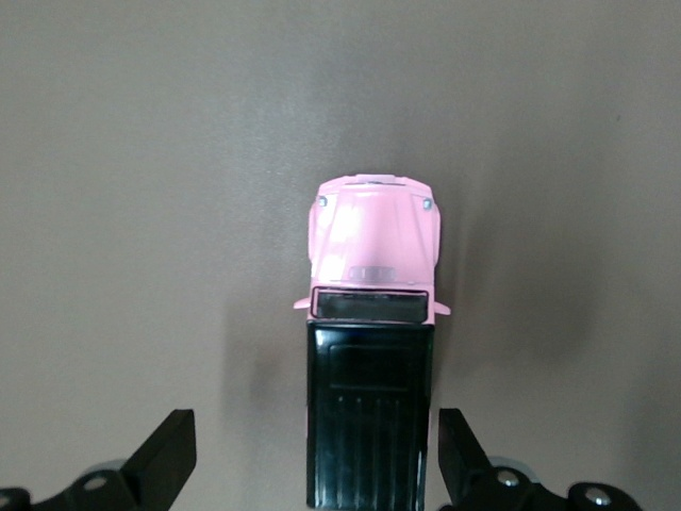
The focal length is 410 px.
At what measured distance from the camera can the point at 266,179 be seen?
0.602 ft

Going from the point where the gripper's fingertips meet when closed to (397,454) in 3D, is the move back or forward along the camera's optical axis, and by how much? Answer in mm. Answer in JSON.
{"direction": "back", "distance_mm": 25}

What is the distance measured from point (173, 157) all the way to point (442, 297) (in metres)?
0.14

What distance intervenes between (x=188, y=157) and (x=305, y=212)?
0.06m

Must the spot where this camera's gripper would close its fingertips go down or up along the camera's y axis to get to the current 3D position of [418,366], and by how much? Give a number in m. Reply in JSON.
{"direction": "up", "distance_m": 0.027}

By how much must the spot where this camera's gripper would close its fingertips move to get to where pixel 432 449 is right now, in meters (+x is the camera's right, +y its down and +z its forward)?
(0.052, 0.027, 0.029)

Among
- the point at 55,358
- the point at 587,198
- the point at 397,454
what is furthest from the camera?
the point at 55,358

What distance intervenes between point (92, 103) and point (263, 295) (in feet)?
0.38

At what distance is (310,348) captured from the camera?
5.54 inches

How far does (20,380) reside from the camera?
0.673ft

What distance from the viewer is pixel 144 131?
0.18m

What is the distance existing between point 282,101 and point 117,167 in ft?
0.27

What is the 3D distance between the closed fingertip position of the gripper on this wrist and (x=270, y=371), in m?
0.04

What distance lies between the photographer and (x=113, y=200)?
19.0 centimetres

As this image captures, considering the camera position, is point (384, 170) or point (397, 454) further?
point (384, 170)

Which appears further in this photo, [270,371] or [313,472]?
[270,371]

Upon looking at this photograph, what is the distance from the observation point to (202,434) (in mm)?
202

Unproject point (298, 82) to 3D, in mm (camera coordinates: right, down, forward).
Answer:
(-20, -77, 177)

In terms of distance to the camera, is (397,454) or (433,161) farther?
(433,161)

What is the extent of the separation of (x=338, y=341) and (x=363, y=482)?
0.167 feet

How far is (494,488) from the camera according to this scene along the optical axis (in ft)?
0.33

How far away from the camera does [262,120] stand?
0.18 m

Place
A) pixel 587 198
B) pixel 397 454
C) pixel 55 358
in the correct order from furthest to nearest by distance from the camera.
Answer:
pixel 55 358
pixel 587 198
pixel 397 454

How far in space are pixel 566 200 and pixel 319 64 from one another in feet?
0.40

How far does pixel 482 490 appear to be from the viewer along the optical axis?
99mm

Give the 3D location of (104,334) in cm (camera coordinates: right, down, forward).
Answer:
(-11.6, 3.6, 19.9)

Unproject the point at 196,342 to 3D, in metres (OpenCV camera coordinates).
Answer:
(-0.070, 0.039, 0.196)
